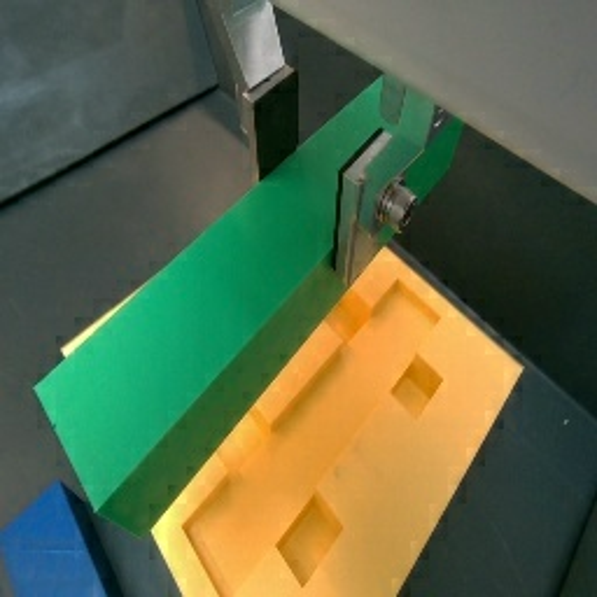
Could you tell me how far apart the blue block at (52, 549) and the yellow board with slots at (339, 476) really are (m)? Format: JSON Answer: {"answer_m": 0.171}
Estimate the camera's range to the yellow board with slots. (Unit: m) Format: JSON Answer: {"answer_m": 0.216}
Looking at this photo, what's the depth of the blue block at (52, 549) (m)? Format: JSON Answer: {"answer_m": 0.210}
